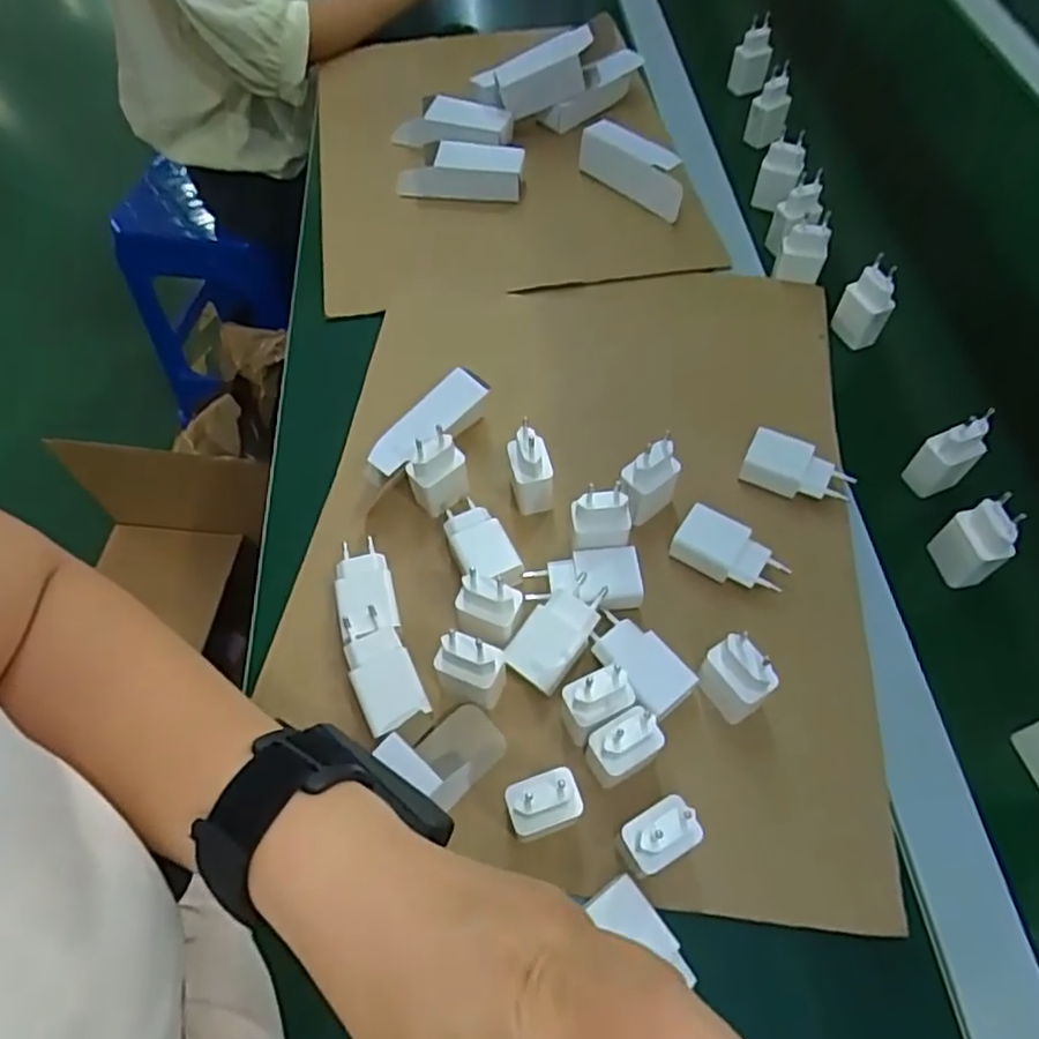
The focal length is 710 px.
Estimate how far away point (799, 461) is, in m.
0.521
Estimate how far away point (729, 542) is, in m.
0.483
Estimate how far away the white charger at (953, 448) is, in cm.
53.9
